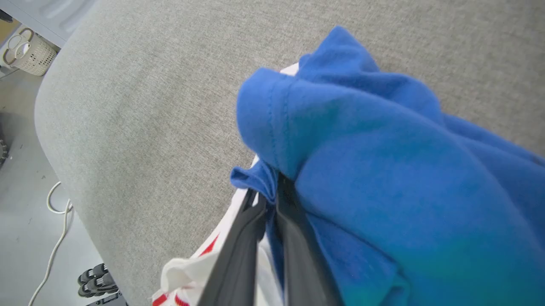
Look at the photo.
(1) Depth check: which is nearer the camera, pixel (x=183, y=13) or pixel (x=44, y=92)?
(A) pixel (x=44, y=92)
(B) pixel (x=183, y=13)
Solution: (B) pixel (x=183, y=13)
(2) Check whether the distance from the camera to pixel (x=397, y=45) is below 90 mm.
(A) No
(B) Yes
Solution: (A) No
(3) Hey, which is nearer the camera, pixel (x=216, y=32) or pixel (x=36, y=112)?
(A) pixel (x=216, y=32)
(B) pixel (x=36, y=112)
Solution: (A) pixel (x=216, y=32)
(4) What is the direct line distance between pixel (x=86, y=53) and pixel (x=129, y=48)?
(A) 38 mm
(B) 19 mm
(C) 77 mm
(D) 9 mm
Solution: (C) 77 mm
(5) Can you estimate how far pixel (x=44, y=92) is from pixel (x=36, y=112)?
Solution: 28 mm
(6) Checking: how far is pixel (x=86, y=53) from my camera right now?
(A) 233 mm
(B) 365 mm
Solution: (A) 233 mm
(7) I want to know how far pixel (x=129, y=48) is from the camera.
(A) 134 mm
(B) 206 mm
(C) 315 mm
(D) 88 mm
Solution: (B) 206 mm
